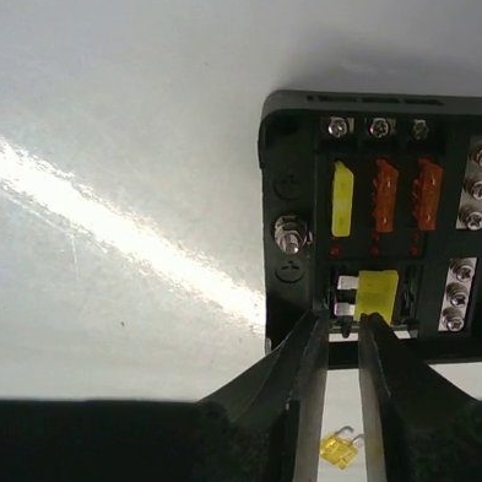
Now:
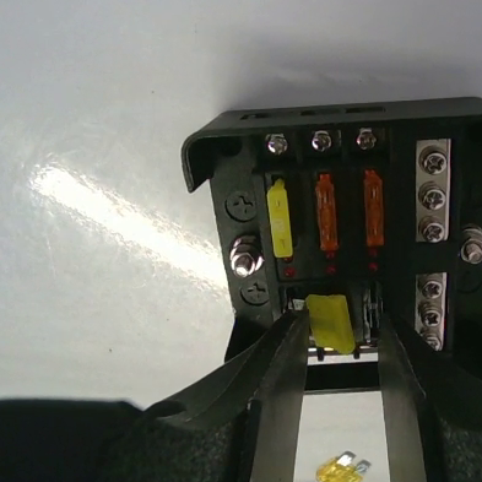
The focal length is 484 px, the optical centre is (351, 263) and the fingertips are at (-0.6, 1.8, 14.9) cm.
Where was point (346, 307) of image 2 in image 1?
[396, 282]
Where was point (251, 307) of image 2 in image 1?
[284, 284]
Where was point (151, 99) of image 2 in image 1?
[203, 72]
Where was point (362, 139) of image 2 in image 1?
[416, 129]
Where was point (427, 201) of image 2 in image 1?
[474, 191]
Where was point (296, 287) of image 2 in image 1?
[340, 265]
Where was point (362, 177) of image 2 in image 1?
[418, 165]
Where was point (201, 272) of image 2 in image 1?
[231, 248]
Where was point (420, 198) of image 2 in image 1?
[466, 188]
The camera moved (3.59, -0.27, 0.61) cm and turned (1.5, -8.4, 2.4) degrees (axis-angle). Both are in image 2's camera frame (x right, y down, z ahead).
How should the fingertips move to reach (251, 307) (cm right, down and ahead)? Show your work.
Same point in image 1: (284, 284)
Lens distortion: small
Without the rotation = (284, 284) rotated by (-1.5, 8.4, -2.4) degrees = (357, 298)
Parallax in x = 357 − 251 = 106 px
Pixels from centre = 357 − 351 = 6 px
Depth = (focal length × move right − pixels from centre × move ahead) ÷ parallax = (484 × 3.59 − 6 × 0.61) ÷ 106 = (1737.56 − 3.66) ÷ 106 = 1733.9 ÷ 106 = 16.4 cm
Right of the camera = (x − centre x) × depth ÷ focal length = (251 − 351) × 16.4 ÷ 484 = -3.4 cm
Down from the camera = (y − centre y) × depth ÷ focal length = (307 − 263) × 16.4 ÷ 484 = 1.5 cm
Offset = (right, down, depth) − fingertips = (-3.4, 1.5, 16.4) − (-0.6, 1.8, 14.9) = (-2.8, -0.3, 1.5) cm
Would closing now pinch that exact spot? maybe
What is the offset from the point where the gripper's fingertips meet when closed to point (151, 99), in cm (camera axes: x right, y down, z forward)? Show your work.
Same point in image 1: (203, 72)
Lens distortion: small
Without the rotation = (203, 72) rotated by (-1.5, 8.4, -2.4) degrees = (272, 97)
Parallax in x = 272 − 151 = 121 px
Pixels from centre = 272 − 351 = -79 px
Depth = (focal length × move right − pixels from centre × move ahead) ÷ parallax = (484 × 3.59 − (-79) × 0.61) ÷ 121 = (1737.56 − (-48.19)) ÷ 121 = 1785.75 ÷ 121 = 14.8 cm
Right of the camera = (x − centre x) × depth ÷ focal length = (151 − 351) × 14.8 ÷ 484 = -6.1 cm
Down from the camera = (y − centre y) × depth ÷ focal length = (99 − 263) × 14.8 ÷ 484 = -5.0 cm
Offset = (right, down, depth) − fingertips = (-6.1, -5.0, 14.8) − (-0.6, 1.8, 14.9) = (-5.5, -6.8, -0.1) cm
Would closing now pinch that exact spot? no
